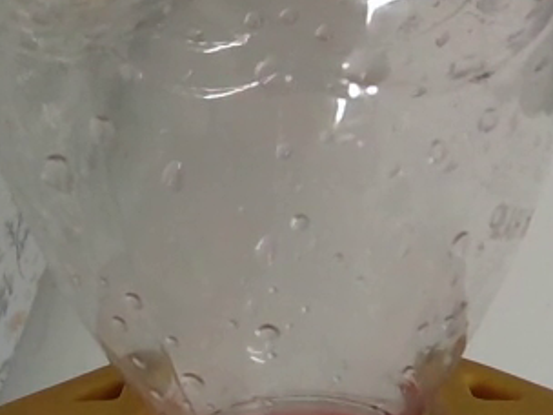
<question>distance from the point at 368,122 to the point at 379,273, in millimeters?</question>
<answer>15 mm.</answer>
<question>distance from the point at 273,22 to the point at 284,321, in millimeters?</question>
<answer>29 mm.</answer>
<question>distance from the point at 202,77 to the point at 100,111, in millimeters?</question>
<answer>11 mm.</answer>
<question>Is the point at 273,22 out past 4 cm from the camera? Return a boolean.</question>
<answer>True</answer>
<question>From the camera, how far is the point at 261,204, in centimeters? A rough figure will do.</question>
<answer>7 cm.</answer>
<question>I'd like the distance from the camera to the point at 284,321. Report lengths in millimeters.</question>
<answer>70 mm.</answer>
